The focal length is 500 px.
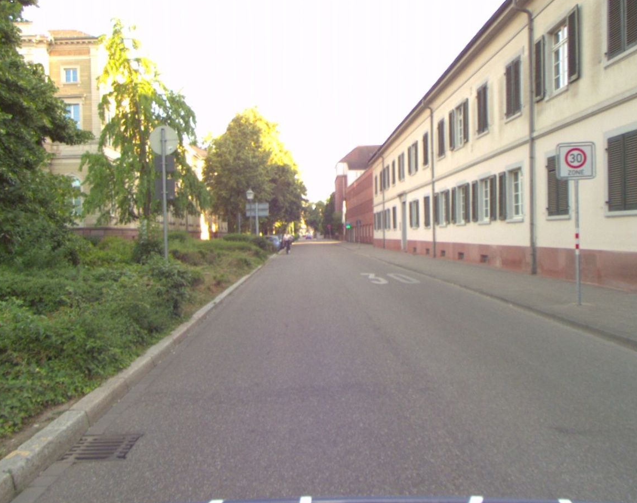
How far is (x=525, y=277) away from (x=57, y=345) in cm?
1365

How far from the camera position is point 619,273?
1103 centimetres

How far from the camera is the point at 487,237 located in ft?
62.3

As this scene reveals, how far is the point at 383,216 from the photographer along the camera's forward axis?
148 feet

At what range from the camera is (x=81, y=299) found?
750cm

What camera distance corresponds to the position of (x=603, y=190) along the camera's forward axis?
11.5 metres

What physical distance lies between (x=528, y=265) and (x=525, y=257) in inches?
12.2

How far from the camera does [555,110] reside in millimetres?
13634

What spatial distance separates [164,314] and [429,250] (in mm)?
22030

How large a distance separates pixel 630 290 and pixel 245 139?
4387 centimetres

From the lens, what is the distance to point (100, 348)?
544cm

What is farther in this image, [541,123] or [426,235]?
[426,235]

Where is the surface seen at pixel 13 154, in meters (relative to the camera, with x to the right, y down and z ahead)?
(-5.67, -1.80, 9.17)

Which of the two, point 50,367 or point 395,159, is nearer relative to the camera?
point 50,367

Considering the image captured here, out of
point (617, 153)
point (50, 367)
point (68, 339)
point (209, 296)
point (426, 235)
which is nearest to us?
point (50, 367)

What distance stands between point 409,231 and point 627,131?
22657 mm

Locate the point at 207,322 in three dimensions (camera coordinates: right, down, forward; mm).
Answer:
(-2193, 1382, 9788)

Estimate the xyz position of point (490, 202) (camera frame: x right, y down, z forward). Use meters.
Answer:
(6.39, -1.84, 19.09)

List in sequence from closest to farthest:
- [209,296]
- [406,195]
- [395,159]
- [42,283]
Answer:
[42,283] < [209,296] < [406,195] < [395,159]

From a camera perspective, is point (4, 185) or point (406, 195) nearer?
point (4, 185)

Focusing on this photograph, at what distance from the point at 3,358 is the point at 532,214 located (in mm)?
13971

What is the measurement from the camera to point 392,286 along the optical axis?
1518 cm

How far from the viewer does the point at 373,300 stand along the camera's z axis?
12.3m
